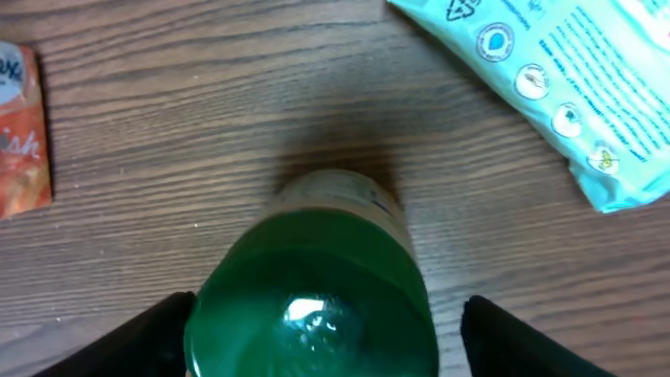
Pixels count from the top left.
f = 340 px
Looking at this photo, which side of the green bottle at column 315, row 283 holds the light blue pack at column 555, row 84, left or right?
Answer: right
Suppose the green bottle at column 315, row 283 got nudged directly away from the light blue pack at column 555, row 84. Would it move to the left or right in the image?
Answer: left
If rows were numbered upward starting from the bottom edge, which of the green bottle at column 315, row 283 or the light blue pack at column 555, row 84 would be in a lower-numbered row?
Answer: the green bottle
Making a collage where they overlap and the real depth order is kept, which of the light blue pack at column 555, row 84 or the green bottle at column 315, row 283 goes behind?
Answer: the light blue pack
